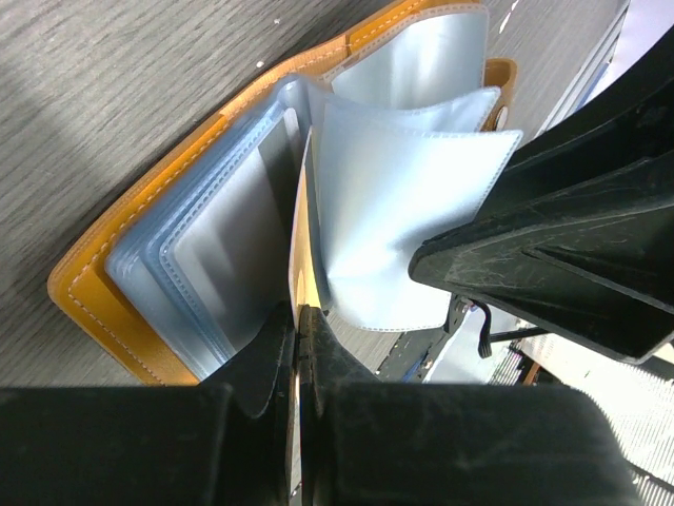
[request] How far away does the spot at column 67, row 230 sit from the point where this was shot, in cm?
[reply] ~9.2 centimeters
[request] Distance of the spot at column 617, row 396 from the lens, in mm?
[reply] ~3873 millimeters
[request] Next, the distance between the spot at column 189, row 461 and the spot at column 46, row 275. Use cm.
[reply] ~8.1 centimeters
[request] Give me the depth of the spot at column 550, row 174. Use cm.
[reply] ~15.8 centimeters
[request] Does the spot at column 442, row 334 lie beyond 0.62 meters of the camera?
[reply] No
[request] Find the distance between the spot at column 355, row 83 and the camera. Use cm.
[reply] ~13.5 centimeters
